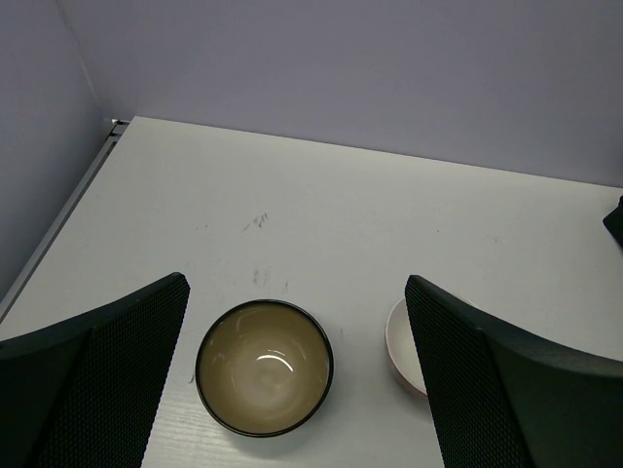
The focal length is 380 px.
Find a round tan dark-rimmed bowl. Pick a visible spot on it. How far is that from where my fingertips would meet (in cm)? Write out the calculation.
Where the fingertips would meet: pixel (294, 282), depth ≈ 14.9 cm
Round tan dark-rimmed bowl: pixel (265, 356), depth ≈ 39.4 cm
Forward = object depth − fingertip depth = 39.4 − 14.9 = 24.5 cm
Right of the fingertips ≈ -4.0 cm
Down from the fingertips ≈ 10.6 cm
Straight-line distance = √(forward² + right² + down²) = √(24.5² + (-4.0)² + 10.6²) = 27.0 cm
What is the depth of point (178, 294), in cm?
14.1
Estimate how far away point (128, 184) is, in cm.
54.1
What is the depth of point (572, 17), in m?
0.427
